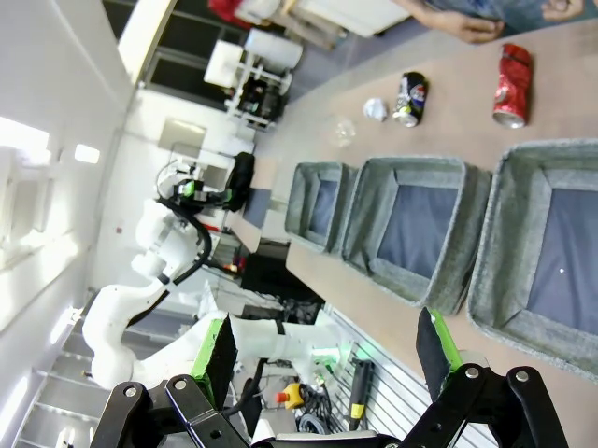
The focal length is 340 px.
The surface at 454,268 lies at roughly 43.5 cm from the camera.
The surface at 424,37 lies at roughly 206.1 cm from the camera.
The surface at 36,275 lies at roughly 270.4 cm from the camera.
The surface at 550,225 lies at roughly 34.4 cm from the camera.
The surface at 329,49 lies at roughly 374.7 cm from the camera.
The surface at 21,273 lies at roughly 230.9 cm from the camera.
